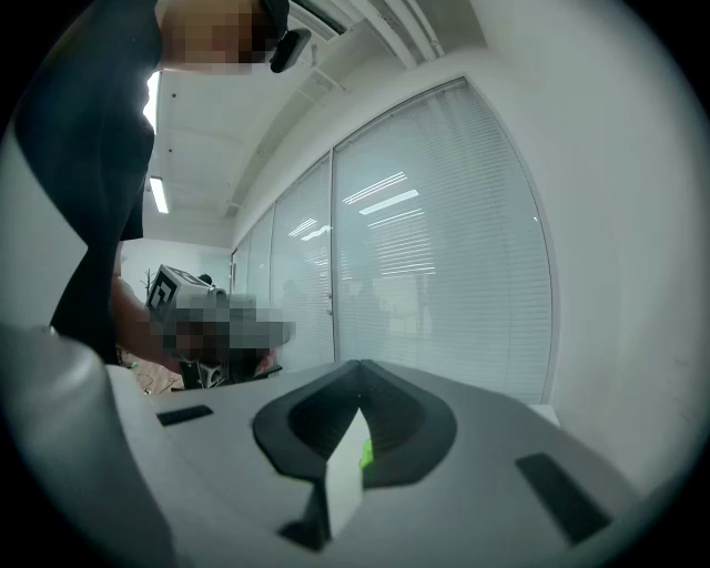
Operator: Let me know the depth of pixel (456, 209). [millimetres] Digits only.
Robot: 599
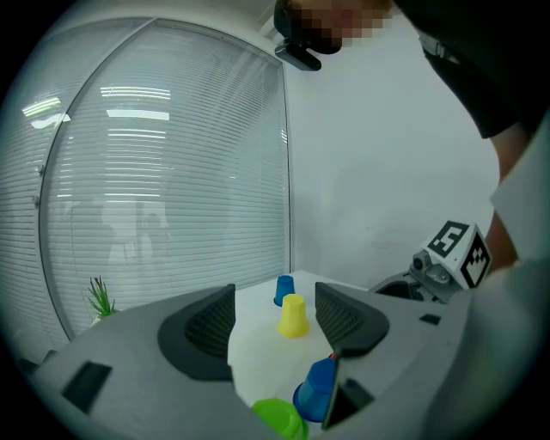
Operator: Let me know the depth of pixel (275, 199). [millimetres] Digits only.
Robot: 638
